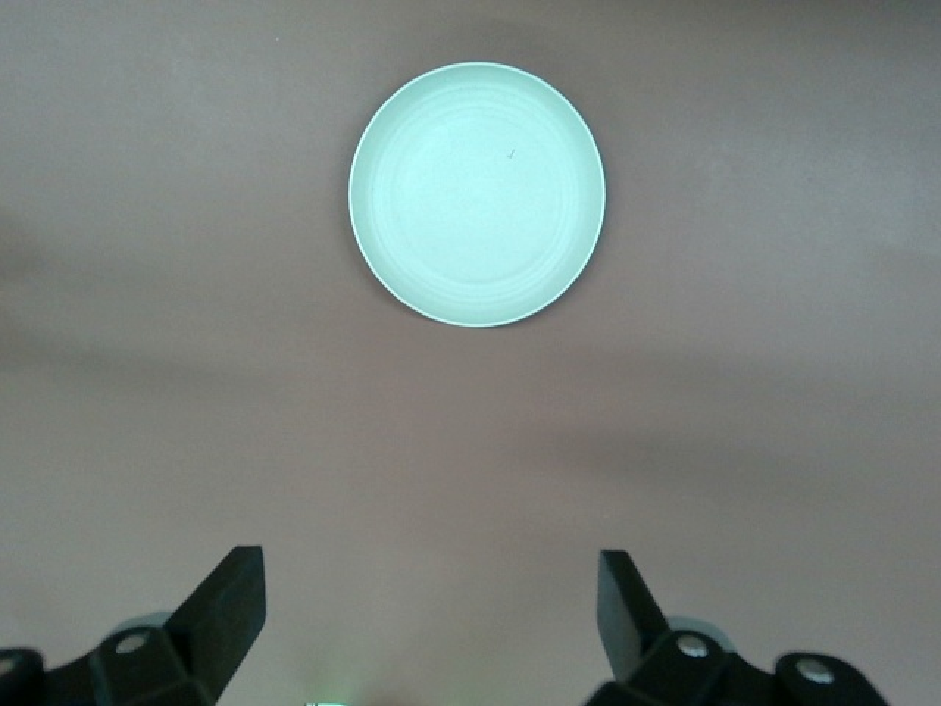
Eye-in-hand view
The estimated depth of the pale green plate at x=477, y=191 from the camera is 52.1 cm.
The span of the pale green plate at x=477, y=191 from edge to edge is 22.9 cm.
